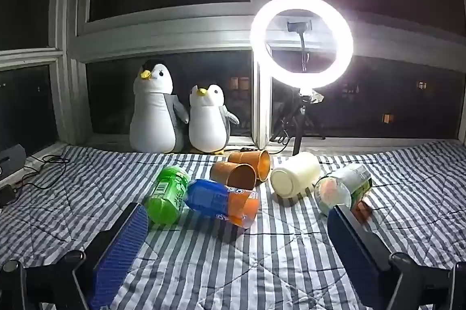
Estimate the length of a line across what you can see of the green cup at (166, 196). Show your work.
Real span ~ 6.8 cm
Edges: (147, 192), (183, 200)
Span in the image = sqrt((183 - 147)**2 + (200 - 192)**2) = 37 px
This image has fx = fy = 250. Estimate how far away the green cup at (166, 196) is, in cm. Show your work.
Depth = focal length * real span / span in the image = 250 * 6.8 / 37 = 45.9 cm
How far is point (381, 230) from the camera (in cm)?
37.6
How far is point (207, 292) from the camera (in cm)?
28.3
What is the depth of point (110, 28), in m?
0.742
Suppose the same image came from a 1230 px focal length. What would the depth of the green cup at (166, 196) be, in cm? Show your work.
Depth = focal length * real span / span in the image = 1230 * 6.8 / 37 = 226.1 cm
